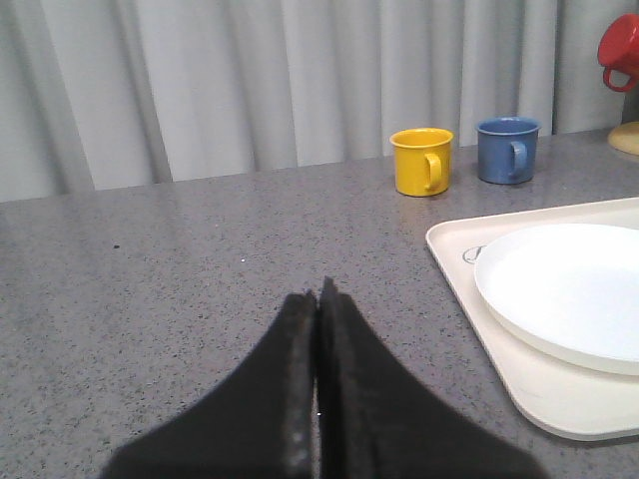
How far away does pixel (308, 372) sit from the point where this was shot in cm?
8.4

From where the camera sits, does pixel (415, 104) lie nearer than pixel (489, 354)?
no

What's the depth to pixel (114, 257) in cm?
54.1

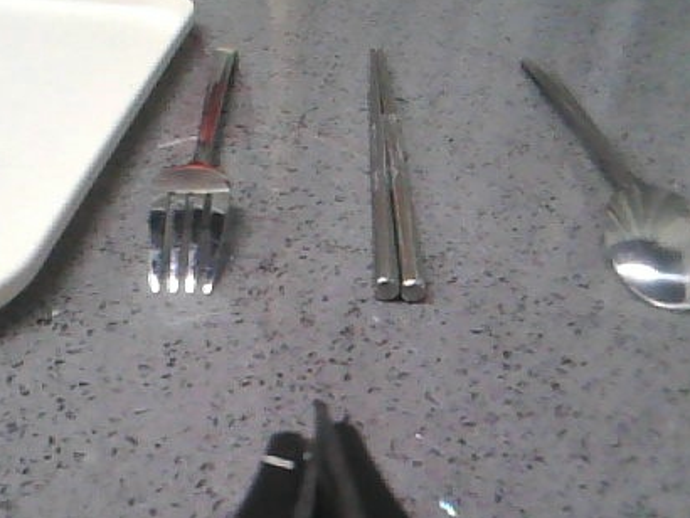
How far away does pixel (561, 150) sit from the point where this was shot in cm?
31.6

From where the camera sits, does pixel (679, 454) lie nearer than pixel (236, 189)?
yes

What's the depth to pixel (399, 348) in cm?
21.5

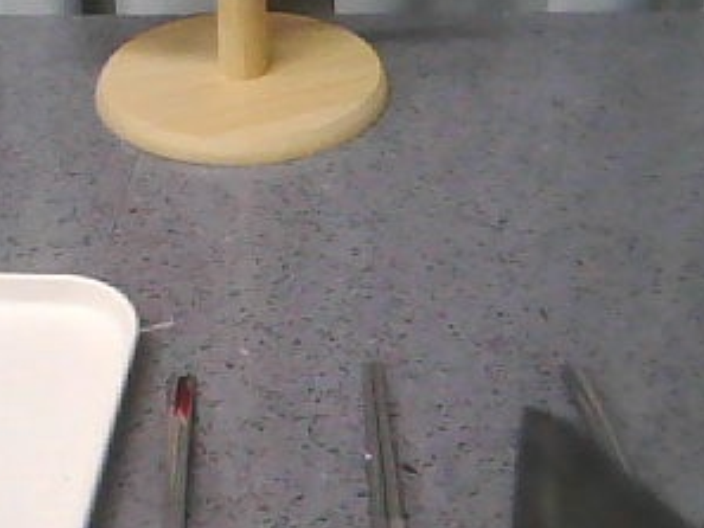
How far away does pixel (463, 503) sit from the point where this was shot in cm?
37.6

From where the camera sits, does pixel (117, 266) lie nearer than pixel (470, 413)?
no

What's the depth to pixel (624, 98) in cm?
58.9

